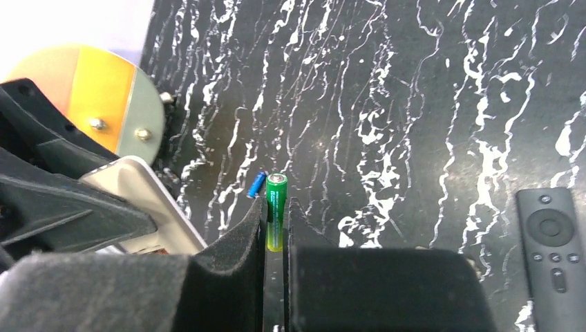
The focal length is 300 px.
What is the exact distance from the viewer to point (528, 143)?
282 mm

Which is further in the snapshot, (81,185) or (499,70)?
(499,70)

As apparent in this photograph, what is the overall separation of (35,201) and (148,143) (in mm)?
405

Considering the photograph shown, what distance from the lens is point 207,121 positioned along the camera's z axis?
1.744 feet

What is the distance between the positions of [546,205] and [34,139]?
393 mm

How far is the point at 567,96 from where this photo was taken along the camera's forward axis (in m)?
0.271

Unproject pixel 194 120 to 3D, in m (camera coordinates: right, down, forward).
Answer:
(-0.182, -0.089, 0.550)

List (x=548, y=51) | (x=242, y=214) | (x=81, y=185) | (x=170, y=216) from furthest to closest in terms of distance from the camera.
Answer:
(x=242, y=214) → (x=548, y=51) → (x=170, y=216) → (x=81, y=185)

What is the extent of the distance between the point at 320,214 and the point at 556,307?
9.46 inches

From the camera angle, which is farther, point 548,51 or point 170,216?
point 548,51

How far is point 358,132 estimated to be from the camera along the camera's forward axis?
1.234 ft

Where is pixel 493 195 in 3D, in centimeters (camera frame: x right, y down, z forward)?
(19.6, 2.6, 29.2)

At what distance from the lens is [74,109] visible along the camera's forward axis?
1.447ft

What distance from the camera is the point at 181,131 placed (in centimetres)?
56.8

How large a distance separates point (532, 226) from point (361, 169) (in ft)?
0.570

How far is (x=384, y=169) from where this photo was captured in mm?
353

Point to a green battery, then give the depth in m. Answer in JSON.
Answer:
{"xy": [276, 211], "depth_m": 0.138}

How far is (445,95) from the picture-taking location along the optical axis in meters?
0.327
